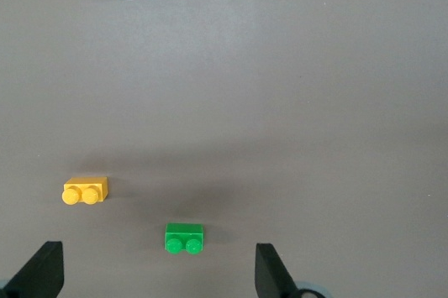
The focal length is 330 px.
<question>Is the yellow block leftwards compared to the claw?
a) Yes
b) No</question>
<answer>a</answer>
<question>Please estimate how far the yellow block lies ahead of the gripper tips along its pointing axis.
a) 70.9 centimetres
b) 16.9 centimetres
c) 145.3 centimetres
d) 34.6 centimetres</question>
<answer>d</answer>
